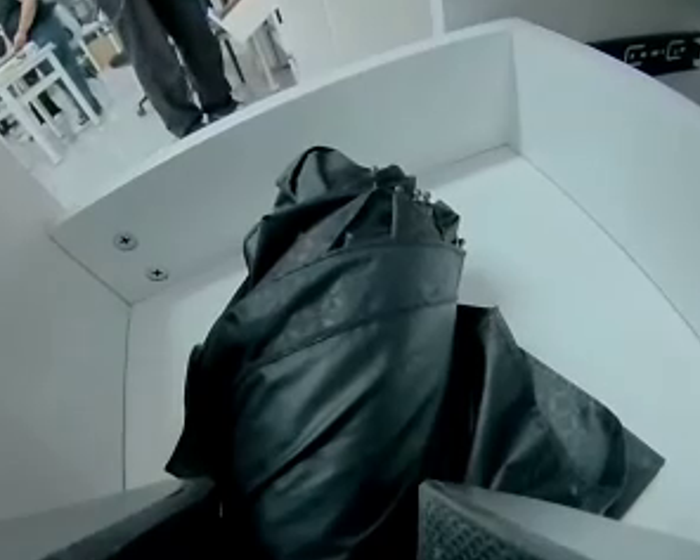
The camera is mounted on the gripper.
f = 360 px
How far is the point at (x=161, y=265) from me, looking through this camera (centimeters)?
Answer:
I'd estimate 22.5cm.
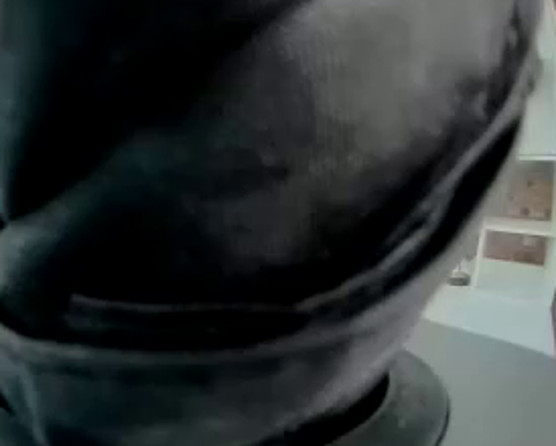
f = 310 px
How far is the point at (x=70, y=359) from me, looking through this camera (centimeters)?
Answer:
I'd estimate 7.8cm.
